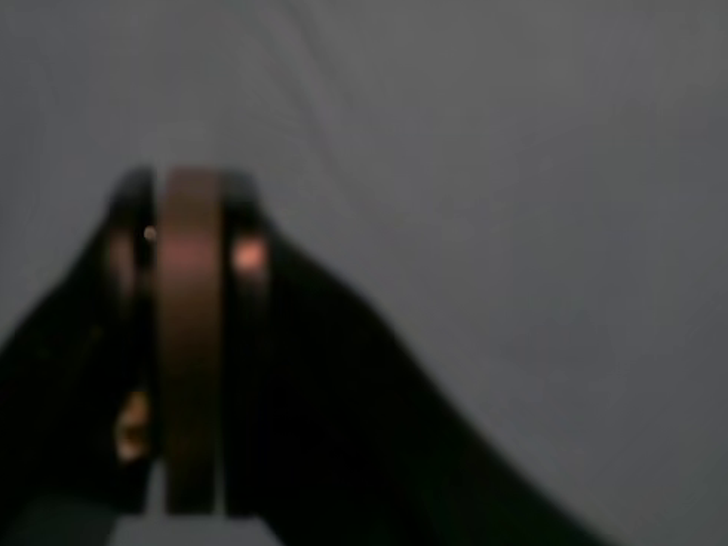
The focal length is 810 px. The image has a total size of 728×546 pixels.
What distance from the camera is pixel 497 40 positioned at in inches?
9.21

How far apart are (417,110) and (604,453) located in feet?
0.33

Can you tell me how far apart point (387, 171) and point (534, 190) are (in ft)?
0.12

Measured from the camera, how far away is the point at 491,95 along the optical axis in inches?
9.07

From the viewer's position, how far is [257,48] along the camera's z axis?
9.41 inches

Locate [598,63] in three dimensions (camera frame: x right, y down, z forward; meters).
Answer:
(0.060, -0.056, 0.230)

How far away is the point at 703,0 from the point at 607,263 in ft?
0.25

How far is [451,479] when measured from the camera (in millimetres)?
66

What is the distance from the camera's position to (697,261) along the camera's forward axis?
0.22m

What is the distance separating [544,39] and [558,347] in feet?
0.28

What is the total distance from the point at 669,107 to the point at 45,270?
176 mm

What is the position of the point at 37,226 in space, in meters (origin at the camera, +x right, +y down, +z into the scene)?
(-0.099, -0.014, 0.233)

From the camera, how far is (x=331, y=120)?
0.763ft

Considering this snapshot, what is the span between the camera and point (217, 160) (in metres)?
0.23

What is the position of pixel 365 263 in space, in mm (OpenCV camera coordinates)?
(-1, -3, 223)

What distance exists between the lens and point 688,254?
218 millimetres

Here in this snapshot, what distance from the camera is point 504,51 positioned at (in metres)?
0.23

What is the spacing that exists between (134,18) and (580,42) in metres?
0.13
